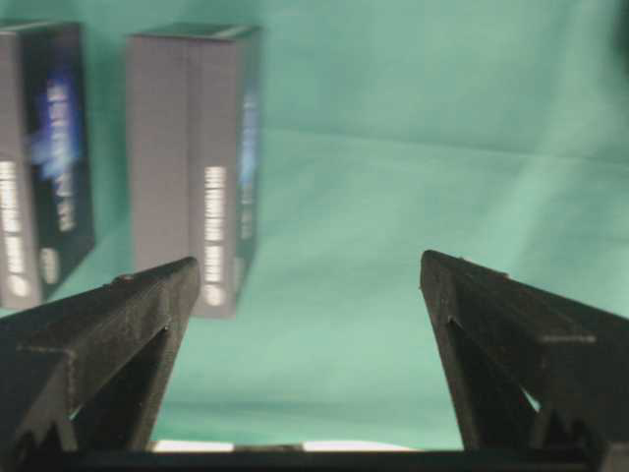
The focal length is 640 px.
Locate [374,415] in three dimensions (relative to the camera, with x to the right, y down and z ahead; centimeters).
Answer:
(4.7, 12.4, 46.5)

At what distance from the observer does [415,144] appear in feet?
1.281

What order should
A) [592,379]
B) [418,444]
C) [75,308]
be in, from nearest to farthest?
[592,379] < [75,308] < [418,444]

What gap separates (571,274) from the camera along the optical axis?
41.6cm

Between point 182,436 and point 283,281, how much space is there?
0.152m

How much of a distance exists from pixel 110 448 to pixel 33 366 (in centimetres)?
3.5

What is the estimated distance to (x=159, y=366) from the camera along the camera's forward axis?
0.447 ft

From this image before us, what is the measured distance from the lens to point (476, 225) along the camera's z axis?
0.408 meters

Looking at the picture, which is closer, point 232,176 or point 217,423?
point 232,176

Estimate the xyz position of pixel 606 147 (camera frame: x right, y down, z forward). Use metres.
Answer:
(0.179, -0.058, 0.385)

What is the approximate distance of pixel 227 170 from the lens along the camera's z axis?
1.011 feet

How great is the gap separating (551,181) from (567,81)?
6.1 cm

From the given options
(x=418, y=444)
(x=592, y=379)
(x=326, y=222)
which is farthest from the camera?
(x=418, y=444)

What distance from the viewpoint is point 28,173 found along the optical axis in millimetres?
317

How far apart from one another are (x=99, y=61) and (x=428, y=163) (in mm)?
207

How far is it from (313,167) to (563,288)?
0.600 ft

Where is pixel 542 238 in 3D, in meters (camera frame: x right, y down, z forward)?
(0.148, -0.004, 0.408)

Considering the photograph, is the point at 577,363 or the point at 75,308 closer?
the point at 577,363

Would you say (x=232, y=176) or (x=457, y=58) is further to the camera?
(x=457, y=58)

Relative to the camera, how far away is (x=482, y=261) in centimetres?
41.7

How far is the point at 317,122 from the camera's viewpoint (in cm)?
38.9

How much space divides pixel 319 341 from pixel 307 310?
0.085 ft

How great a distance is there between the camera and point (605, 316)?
0.102m
